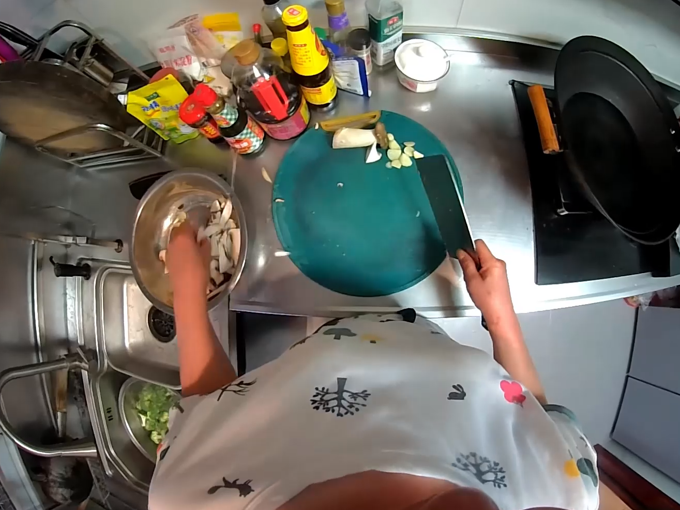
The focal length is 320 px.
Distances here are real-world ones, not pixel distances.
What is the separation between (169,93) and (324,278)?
0.467 meters

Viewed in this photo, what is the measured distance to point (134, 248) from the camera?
56.9 cm

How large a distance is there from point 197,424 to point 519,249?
591 mm

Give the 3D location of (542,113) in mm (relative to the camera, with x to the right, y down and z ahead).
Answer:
(287, -186, 344)

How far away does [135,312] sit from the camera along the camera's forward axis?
0.771 m

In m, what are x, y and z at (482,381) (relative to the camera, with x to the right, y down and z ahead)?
(0.141, 0.130, 0.277)

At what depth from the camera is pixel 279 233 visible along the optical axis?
0.598 metres

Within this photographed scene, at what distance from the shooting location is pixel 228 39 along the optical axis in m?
0.546

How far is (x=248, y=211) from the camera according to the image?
2.055ft

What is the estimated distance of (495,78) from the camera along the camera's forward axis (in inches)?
22.43

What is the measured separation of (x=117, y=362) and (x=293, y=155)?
79.2 centimetres

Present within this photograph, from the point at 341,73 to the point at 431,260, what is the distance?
1.267 feet

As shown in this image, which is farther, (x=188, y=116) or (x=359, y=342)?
(x=188, y=116)

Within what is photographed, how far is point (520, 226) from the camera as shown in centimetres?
55.6

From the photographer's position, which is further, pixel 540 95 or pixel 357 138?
pixel 357 138

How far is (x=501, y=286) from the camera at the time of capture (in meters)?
0.422

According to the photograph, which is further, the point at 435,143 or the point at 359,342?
the point at 435,143

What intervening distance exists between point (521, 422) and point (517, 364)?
18.5cm

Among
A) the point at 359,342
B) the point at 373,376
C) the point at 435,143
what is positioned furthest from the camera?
the point at 435,143

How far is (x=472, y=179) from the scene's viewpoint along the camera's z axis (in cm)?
56.2

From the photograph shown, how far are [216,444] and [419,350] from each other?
226mm

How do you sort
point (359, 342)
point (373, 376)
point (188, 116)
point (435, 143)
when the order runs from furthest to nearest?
point (435, 143), point (188, 116), point (359, 342), point (373, 376)

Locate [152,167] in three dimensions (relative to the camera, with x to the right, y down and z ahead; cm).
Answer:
(-47.1, -20.8, 67.7)
